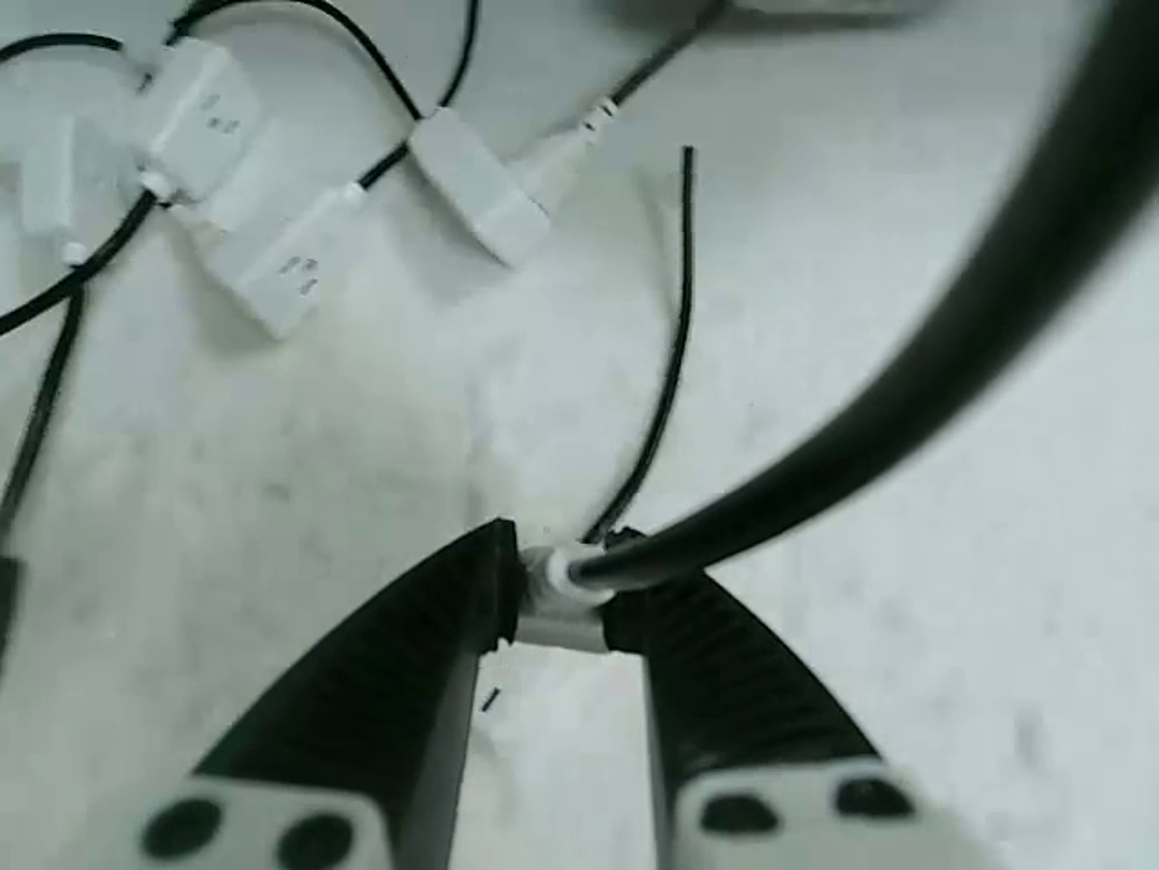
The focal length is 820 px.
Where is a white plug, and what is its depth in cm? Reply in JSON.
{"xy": [200, 116], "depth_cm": 27.9}
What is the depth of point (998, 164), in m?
0.253
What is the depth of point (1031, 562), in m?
0.219
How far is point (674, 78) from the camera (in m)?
0.282
